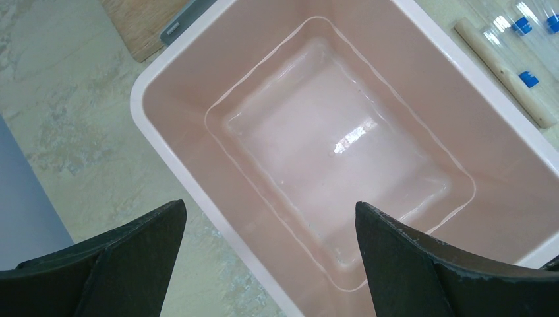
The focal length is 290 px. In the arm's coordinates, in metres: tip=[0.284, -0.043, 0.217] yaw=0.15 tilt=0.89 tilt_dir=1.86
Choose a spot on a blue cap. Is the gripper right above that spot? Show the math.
Blue cap: at (530, 80)
Spot straight below the gripper: (304, 187)
Offset right in the image ≈ 0.251 m
Offset up in the image ≈ 0.120 m
Image right, in the arm's axes = (cos(yaw), sin(yaw)) = (cos(0.15), sin(0.15)) = (0.989, 0.149)
Image up, in the arm's axes = (-sin(yaw), cos(yaw)) = (-0.149, 0.989)
Move = offset right * image right + offset up * image up = 0.251 * (0.989, 0.149) + 0.120 * (-0.149, 0.989) = (0.230, 0.156) m
New position = tip + move = (0.284, -0.043) + (0.230, 0.156) = (0.514, 0.113) m
Distance to move = sqrt(0.230^2 + 0.156^2) = 0.278 m
Lined up (within 0.02 m)? 0.278 >= 0.02, so no
